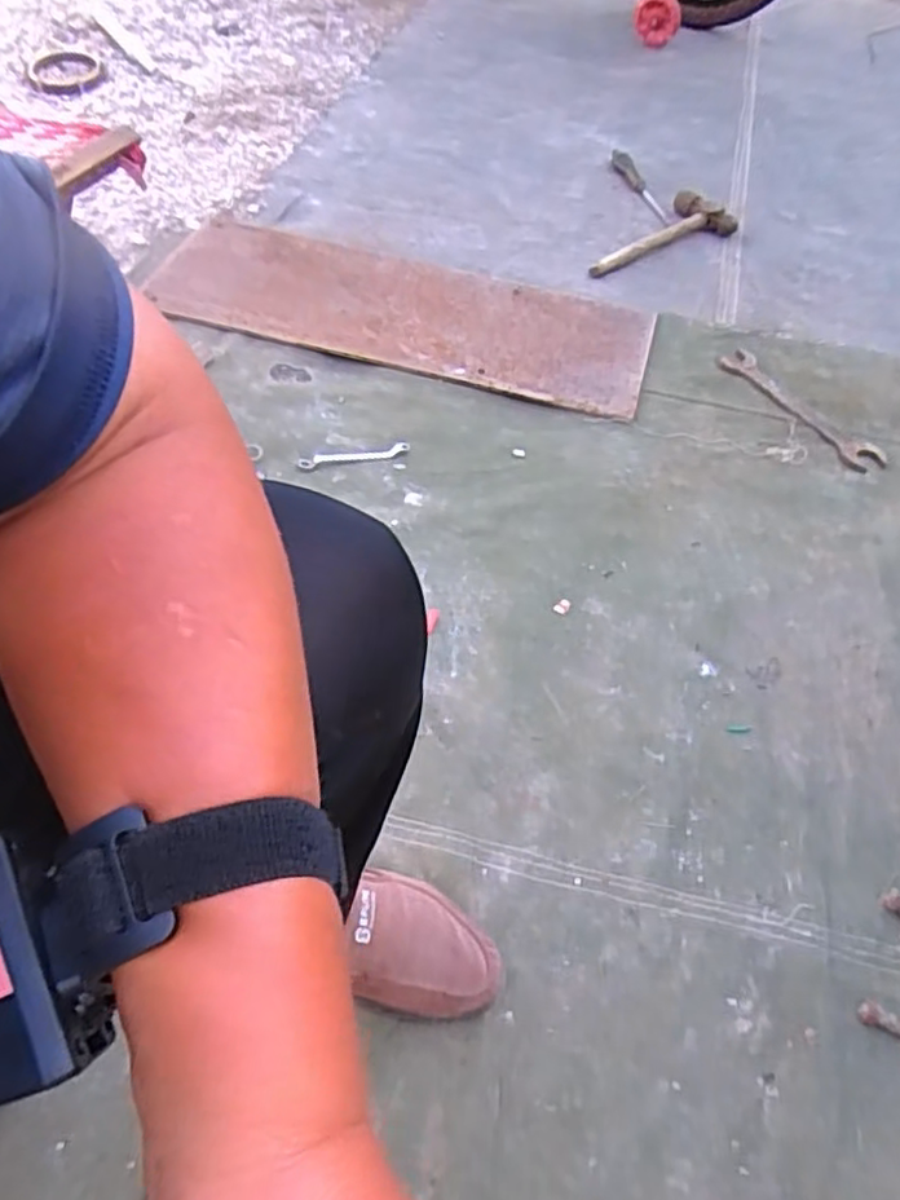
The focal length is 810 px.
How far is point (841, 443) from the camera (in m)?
1.108
